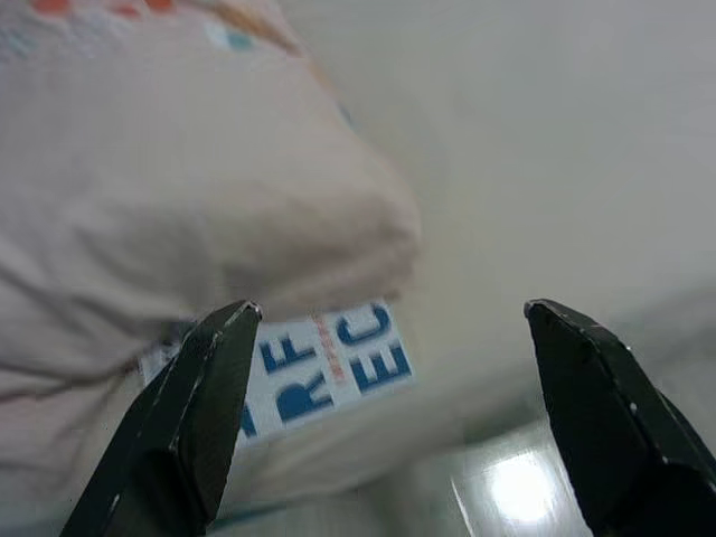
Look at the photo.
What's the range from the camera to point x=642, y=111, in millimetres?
503 millimetres
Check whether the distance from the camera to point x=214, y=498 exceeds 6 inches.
nope
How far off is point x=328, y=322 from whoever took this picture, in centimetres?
38.6 centimetres
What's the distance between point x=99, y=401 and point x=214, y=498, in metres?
0.360 metres
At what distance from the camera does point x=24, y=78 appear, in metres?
0.382 metres
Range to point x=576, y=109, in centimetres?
50.3 centimetres
